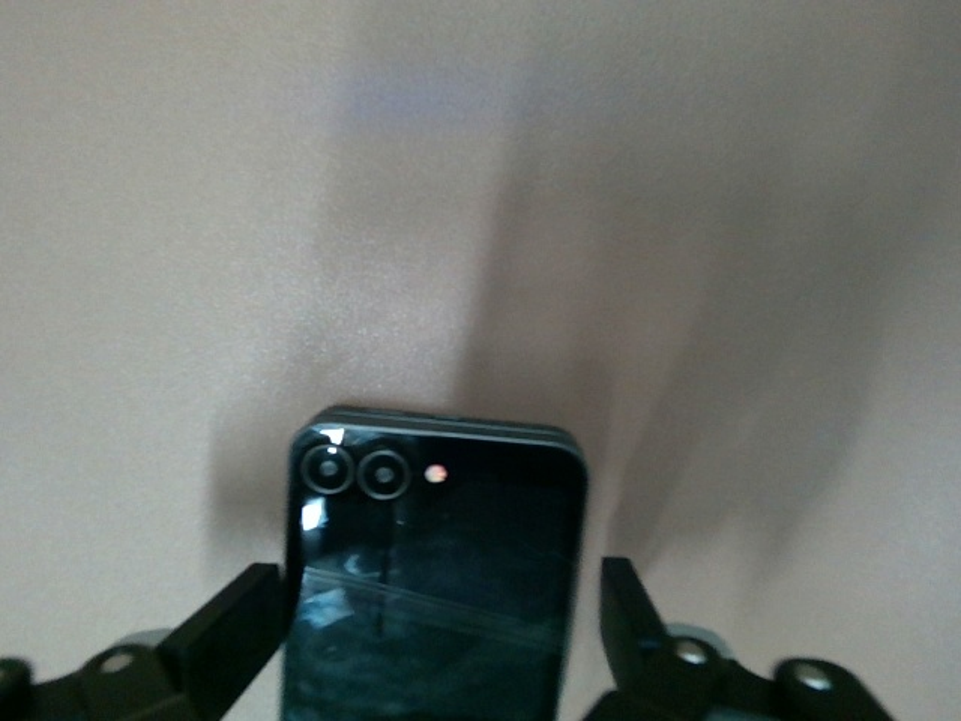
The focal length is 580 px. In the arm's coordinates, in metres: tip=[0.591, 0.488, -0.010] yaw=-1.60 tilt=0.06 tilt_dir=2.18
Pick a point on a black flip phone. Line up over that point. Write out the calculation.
Black flip phone: pixel (436, 524)
Going straight down, the gripper lands at: (445, 574)
Gap right in the picture ≈ 0.000 m
Gap up in the picture ≈ 0.024 m
Picture right, in the arm's axes = (cos(yaw), sin(yaw)) = (cos(-1.60), sin(-1.60)) = (-0.029, -1.000)
Picture up, in the arm's axes = (-sin(yaw), cos(yaw)) = (1.000, -0.029)
Move = gap right · picture right + gap up · picture up = 0.000 · (-0.029, -1.000) + 0.024 · (1.000, -0.029) = (0.024, -0.001) m
Target = tip + move = (0.591, 0.488) + (0.024, -0.001) = (0.615, 0.487) m
Distance to move = √(0.024² + (-0.001)²) = 0.024 m
Lined up already (within 0.02 m)? 0.024 ≥ 0.02, so no
